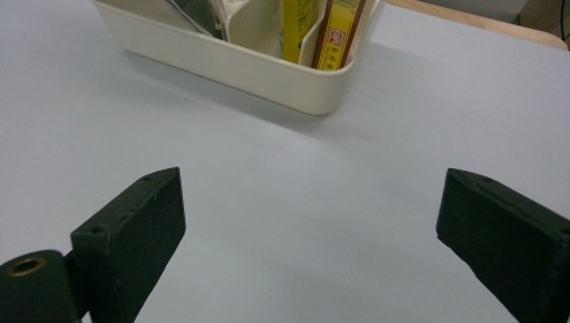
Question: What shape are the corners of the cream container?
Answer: Smoothly rounded

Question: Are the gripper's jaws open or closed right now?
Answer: Wide open

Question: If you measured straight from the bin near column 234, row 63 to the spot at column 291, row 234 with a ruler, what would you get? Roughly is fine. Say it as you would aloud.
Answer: one hundred twenty-six millimetres

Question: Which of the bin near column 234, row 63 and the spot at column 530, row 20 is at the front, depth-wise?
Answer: the bin near column 234, row 63

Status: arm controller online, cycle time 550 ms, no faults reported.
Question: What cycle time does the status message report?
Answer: The reported cycle time is 550 ms.

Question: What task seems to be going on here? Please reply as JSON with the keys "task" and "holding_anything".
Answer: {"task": "possibly approaching a container of items on a table", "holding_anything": false}

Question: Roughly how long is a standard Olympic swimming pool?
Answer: A standard Olympic swimming pool is 50 metres long.

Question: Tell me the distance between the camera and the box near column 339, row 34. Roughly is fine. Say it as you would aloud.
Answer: one hundred ninety-eight millimetres

